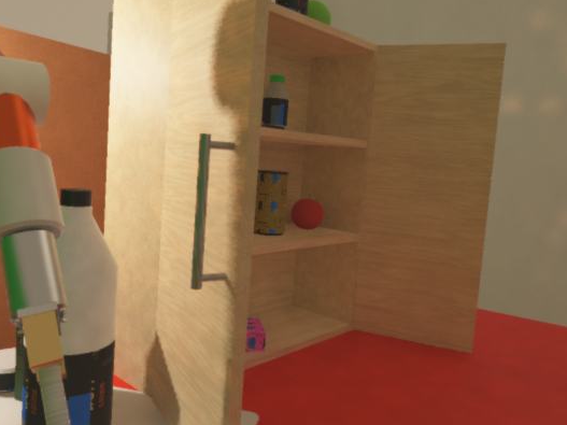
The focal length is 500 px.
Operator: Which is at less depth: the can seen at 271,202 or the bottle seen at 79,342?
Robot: bottle
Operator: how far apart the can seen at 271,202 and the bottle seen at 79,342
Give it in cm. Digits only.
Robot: 50.8
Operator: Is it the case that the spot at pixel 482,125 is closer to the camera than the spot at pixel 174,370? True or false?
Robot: False
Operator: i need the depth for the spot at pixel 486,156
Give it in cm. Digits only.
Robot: 95.9
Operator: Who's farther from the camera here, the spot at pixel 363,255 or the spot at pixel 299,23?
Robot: spot at pixel 363,255
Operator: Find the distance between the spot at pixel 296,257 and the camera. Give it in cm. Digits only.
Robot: 117.7
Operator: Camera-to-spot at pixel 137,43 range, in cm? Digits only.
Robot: 72.6
